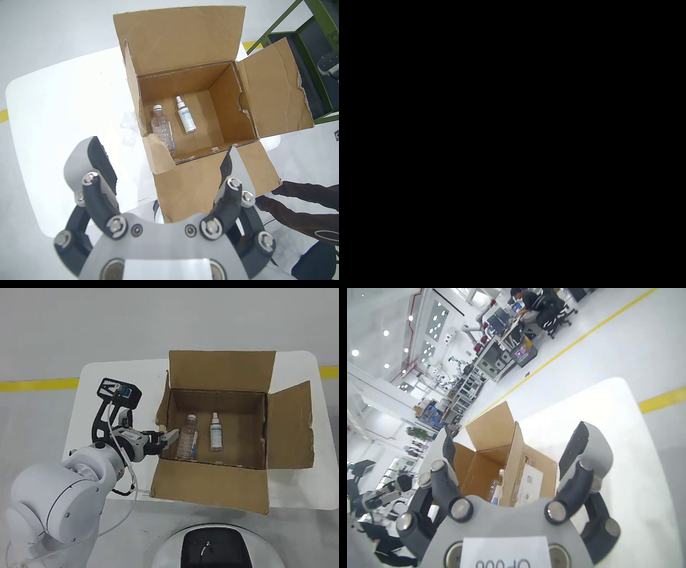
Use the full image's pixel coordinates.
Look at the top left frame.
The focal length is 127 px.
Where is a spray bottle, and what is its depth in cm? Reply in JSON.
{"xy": [185, 117], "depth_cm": 44.4}
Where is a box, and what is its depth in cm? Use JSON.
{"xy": [228, 101], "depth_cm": 40.8}
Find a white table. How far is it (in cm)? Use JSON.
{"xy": [66, 106], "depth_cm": 43.3}
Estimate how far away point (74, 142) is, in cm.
42.6
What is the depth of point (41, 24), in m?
1.010
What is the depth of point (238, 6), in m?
0.255
